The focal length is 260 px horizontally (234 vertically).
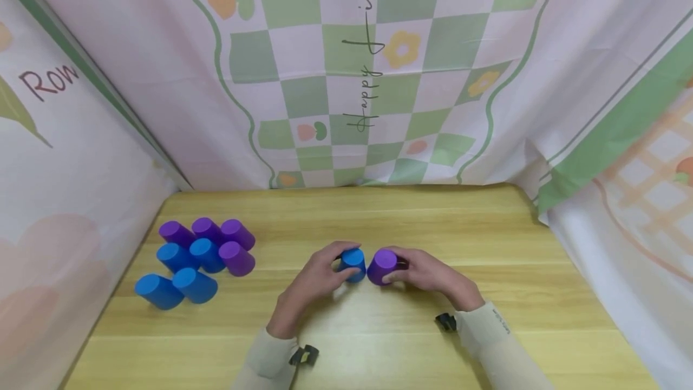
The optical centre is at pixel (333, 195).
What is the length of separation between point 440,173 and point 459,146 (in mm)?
89

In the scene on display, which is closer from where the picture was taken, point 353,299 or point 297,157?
point 353,299

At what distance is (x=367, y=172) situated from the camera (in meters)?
0.719

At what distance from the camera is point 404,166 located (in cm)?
67.4

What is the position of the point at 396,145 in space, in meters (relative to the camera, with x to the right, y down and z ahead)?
(0.150, -0.131, 0.616)

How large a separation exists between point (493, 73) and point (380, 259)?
1.424ft

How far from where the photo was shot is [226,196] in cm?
76.1

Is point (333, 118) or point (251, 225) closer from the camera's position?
point (251, 225)

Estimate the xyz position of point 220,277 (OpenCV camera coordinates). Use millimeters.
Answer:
(-256, 207, 584)

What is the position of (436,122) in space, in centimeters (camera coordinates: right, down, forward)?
(22.3, -17.5, 56.0)

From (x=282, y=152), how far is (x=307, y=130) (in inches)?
3.86

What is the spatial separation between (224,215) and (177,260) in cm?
19.0

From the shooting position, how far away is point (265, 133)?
1.881ft

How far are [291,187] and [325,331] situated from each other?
0.431 meters

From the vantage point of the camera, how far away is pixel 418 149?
636mm

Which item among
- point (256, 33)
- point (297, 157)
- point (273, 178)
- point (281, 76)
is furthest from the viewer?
point (273, 178)

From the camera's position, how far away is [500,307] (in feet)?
1.703

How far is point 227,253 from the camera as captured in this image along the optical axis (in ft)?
1.726

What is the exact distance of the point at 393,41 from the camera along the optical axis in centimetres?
40.6

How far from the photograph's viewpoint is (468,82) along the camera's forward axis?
470mm

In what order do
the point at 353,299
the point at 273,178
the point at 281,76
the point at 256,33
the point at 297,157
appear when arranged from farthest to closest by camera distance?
the point at 273,178
the point at 297,157
the point at 353,299
the point at 281,76
the point at 256,33

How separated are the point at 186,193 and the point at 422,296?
706mm
